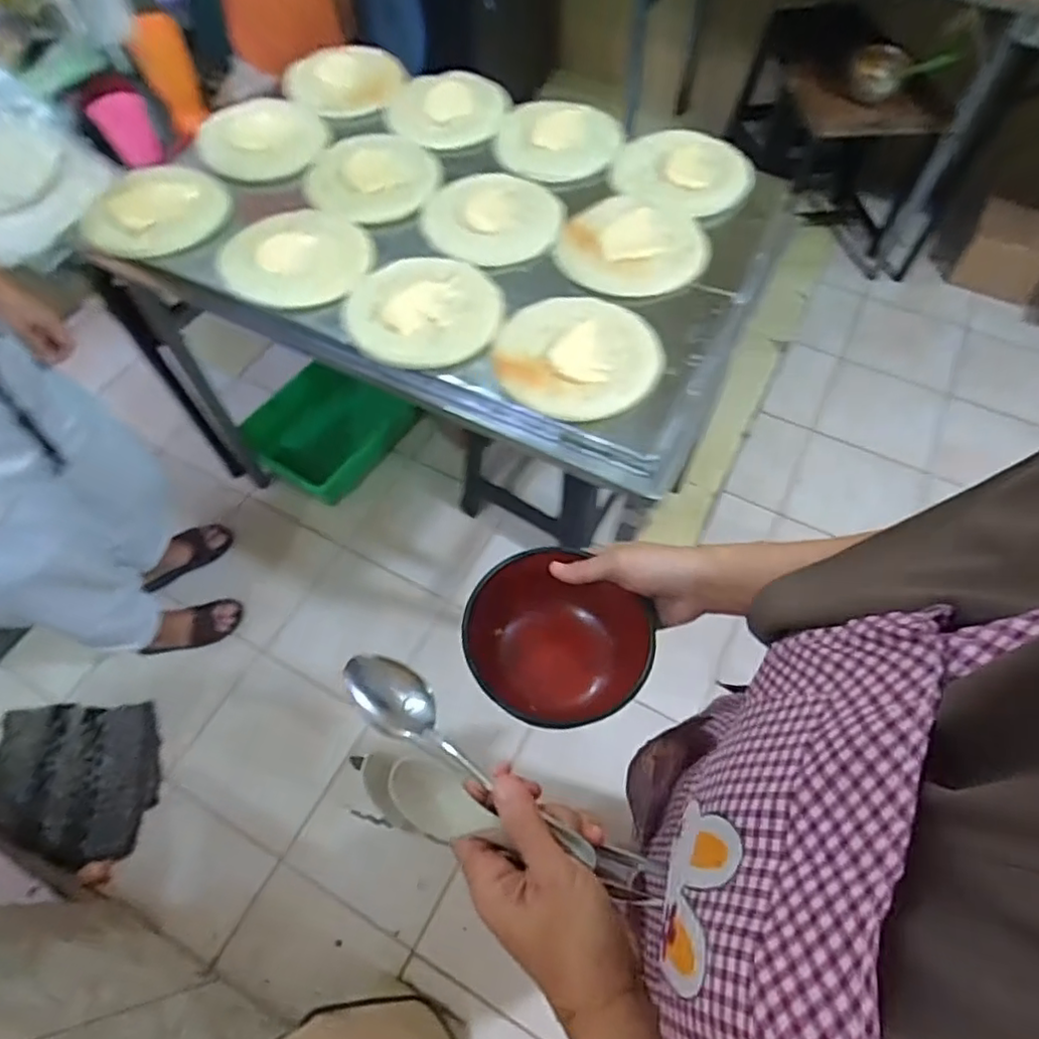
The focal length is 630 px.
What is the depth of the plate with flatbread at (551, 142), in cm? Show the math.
Endpoints: (493, 142), (623, 141)
Real size ≈ 21.1 cm
Size in pixels = √((623 − 493)² + (142 − 141)²) = 130 px
Distance from the camera = focal length × real size / size in pixels = 630 × 21.1 / 130 = 102.3 cm
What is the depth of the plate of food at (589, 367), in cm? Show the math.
Endpoints: (491, 359), (665, 359)
Real size ≈ 21.5 cm
Size in pixels = 665 − 491 = 174 px
Distance from the camera = focal length × real size / size in pixels = 630 × 21.5 / 174 = 77.8 cm
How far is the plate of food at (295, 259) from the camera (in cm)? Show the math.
Endpoints: (219, 276), (373, 243)
Real size ≈ 22.5 cm
Size in pixels = √((373 − 219)² + (276 − 243)²) = 157 px
Distance from the camera = focal length × real size / size in pixels = 630 × 22.5 / 157 = 90.3 cm
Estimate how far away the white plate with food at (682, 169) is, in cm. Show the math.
Endpoints: (621, 150), (749, 192)
Real size ≈ 20.8 cm
Size in pixels = √((749 − 621)² + (192 − 150)²) = 135 px
Distance from the camera = focal length × real size / size in pixels = 630 × 20.8 / 135 = 97.1 cm
